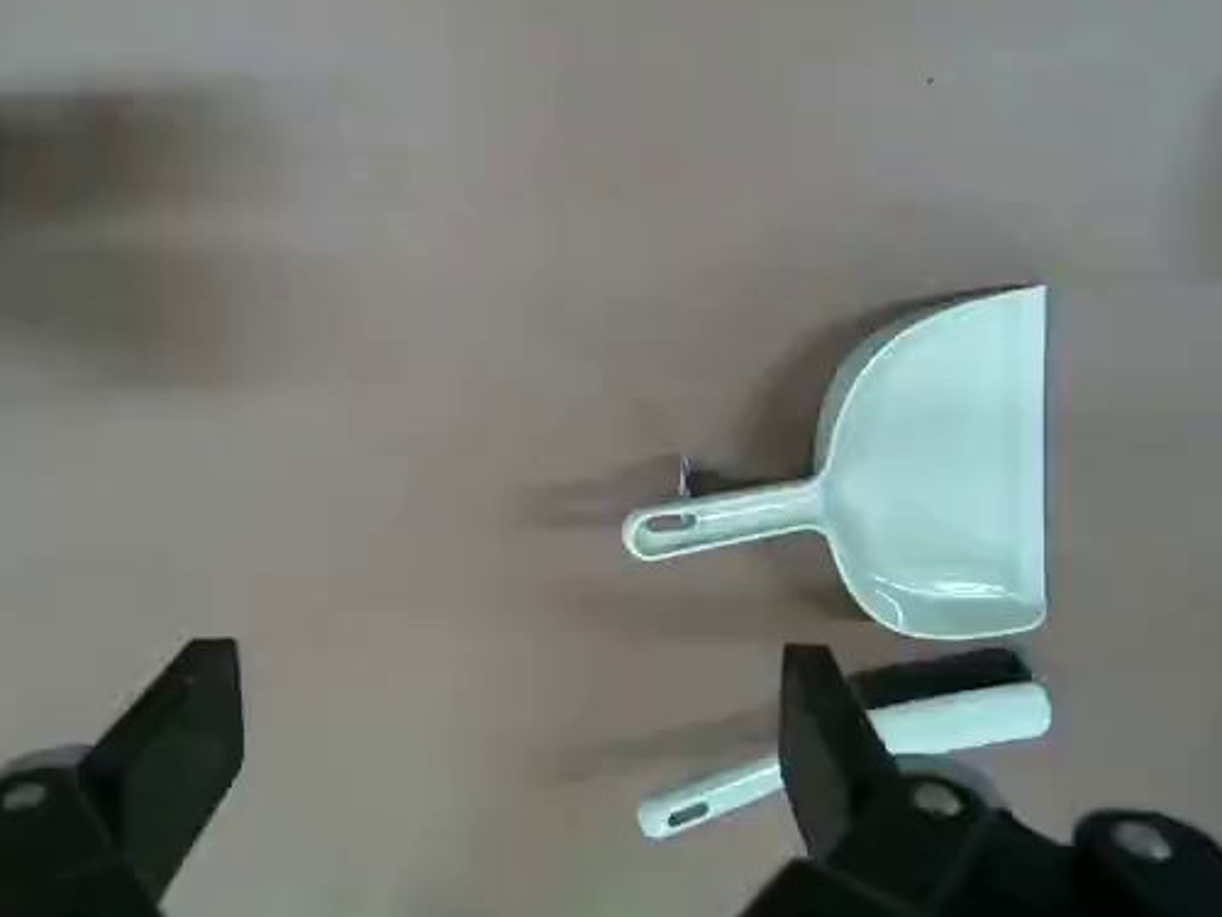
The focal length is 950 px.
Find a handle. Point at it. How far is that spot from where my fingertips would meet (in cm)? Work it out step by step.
Where the fingertips would meet: pixel (517, 659), depth ≈ 15.6 cm
Handle: pixel (723, 520), depth ≈ 58.8 cm
Forward = object depth − fingertip depth = 58.8 − 15.6 = 43.2 cm
Right of the fingertips ≈ 10.5 cm
Down from the fingertips ≈ 5.4 cm
Total distance = √(forward² + right² + down²) = √(43.2² + 10.5² + 5.4²) = 44.8 cm
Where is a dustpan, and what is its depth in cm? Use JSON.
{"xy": [923, 496], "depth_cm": 63.9}
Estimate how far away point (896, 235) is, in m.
0.608
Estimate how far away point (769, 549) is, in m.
0.647
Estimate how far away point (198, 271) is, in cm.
61.1
